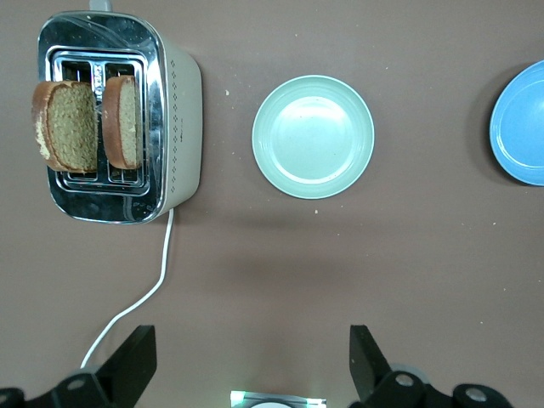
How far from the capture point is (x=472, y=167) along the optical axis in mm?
554

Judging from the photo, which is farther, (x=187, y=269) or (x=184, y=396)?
(x=184, y=396)

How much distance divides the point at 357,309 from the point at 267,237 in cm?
22.1

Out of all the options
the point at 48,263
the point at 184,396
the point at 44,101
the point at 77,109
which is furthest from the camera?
the point at 184,396

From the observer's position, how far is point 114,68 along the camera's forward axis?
0.383 meters

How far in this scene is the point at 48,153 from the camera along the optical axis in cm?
35.8

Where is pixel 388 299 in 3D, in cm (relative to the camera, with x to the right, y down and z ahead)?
(21.2, 17.2, 61.4)

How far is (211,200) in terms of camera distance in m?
0.590

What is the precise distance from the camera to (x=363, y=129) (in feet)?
1.759

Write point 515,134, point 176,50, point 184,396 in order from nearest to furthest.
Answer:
point 176,50
point 515,134
point 184,396

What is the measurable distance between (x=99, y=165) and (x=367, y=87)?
41.7cm

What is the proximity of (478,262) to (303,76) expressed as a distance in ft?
1.473

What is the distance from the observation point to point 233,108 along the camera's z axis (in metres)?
0.554

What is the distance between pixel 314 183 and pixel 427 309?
1.067 feet

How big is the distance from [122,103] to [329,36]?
0.343 m

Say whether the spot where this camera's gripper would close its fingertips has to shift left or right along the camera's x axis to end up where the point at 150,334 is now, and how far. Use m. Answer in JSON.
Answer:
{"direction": "left", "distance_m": 0.044}

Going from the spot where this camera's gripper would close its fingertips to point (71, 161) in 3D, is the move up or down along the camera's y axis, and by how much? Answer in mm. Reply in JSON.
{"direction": "up", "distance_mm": 116}

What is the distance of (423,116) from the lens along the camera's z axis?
1.773 feet

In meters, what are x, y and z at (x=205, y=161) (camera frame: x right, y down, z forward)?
(-0.121, -0.081, 0.575)

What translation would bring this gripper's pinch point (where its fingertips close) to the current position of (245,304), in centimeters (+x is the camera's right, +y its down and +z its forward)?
(-4.6, 12.4, 46.7)

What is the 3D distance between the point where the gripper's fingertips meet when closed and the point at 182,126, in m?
0.354

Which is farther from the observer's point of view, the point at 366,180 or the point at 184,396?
the point at 184,396

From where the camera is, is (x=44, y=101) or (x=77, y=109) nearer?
(x=44, y=101)

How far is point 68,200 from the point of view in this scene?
41.2 centimetres

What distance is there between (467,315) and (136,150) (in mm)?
632

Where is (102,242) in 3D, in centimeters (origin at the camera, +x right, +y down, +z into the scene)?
(-32.5, 6.6, 61.8)

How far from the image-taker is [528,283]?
0.593 m
